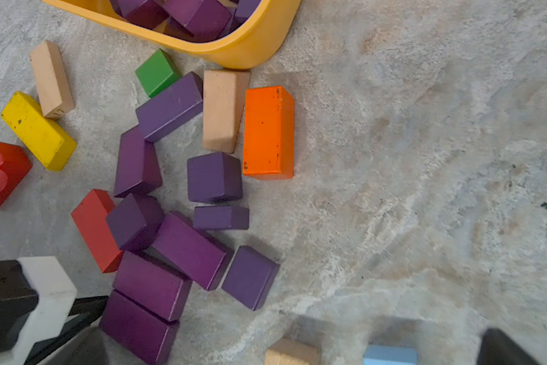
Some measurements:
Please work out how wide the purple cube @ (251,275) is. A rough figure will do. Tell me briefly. Around 3 cm across.
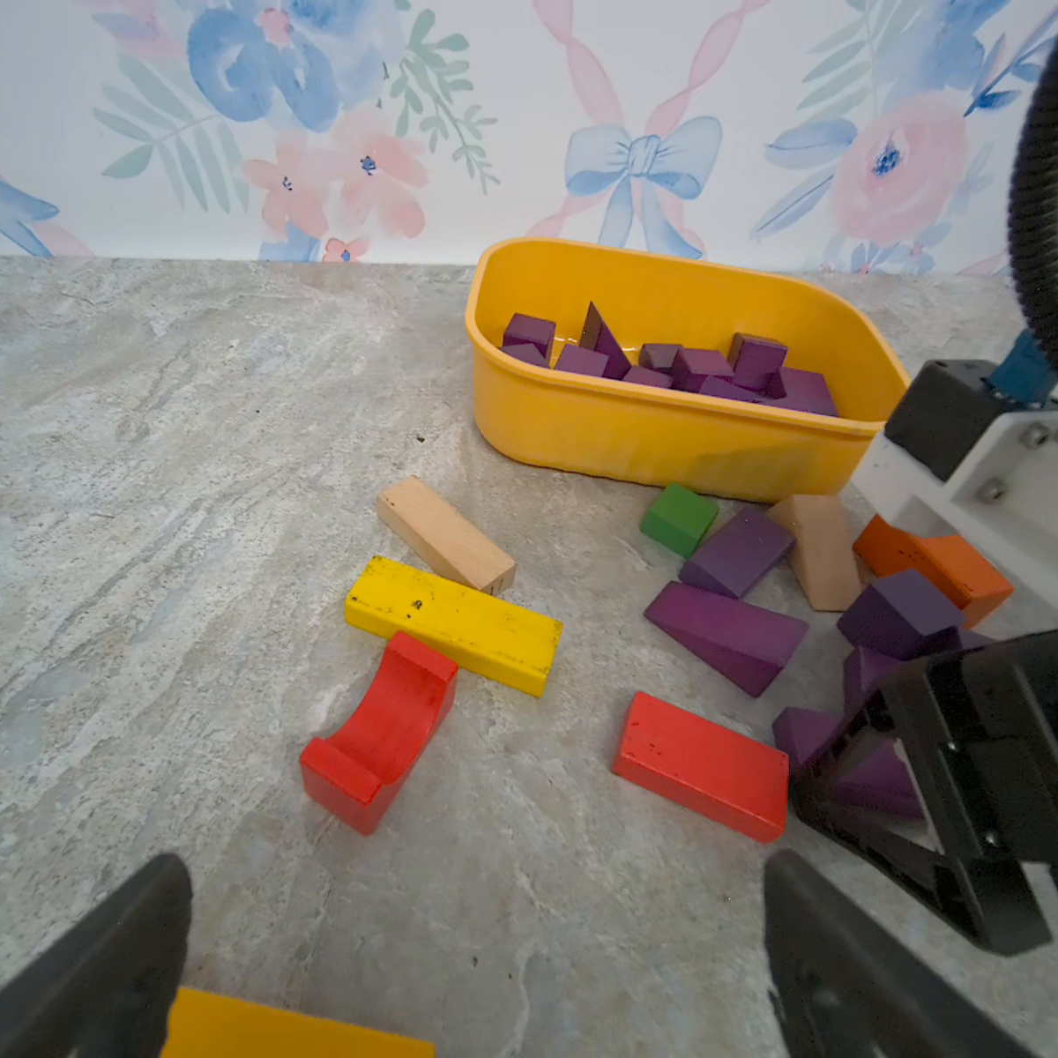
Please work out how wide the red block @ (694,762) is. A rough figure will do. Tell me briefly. Around 3 cm across.
